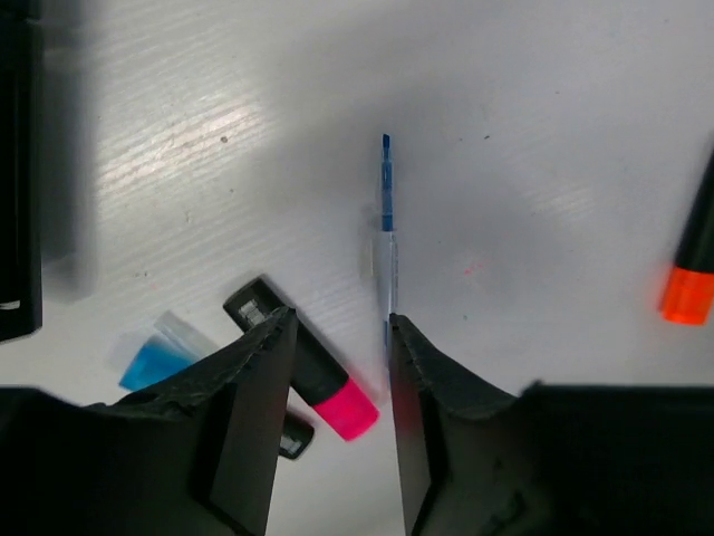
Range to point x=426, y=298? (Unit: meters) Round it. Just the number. 0.24
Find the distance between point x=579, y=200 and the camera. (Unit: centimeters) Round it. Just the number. 23
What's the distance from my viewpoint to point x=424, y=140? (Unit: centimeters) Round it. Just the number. 21
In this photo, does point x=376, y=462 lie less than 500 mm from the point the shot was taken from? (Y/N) Y
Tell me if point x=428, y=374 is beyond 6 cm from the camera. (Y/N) Y
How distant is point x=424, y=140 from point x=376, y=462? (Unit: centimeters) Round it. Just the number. 19
